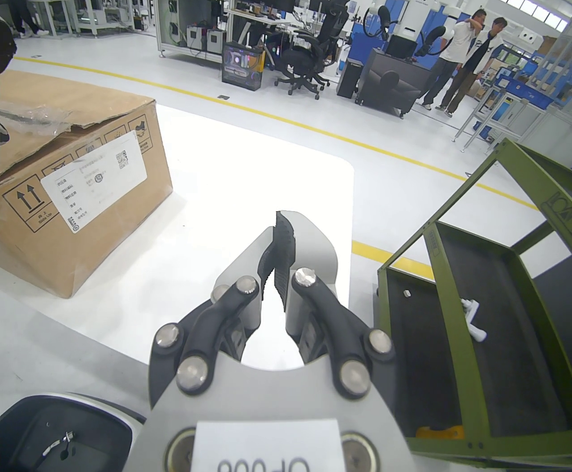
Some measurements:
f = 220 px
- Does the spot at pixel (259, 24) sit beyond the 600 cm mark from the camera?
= no
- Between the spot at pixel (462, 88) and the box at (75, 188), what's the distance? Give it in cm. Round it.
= 557
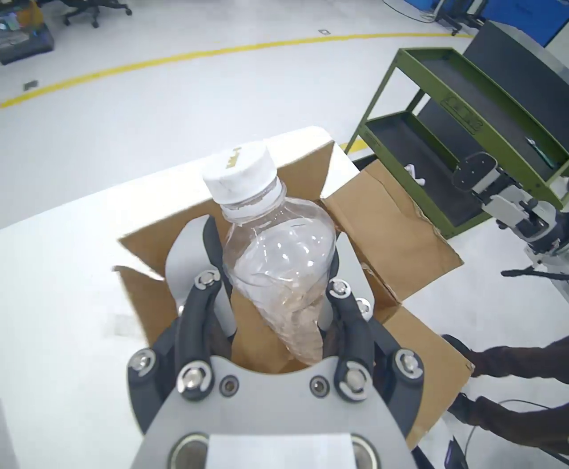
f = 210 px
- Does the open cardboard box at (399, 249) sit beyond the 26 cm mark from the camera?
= yes
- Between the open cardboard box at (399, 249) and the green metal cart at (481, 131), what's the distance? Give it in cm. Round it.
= 59
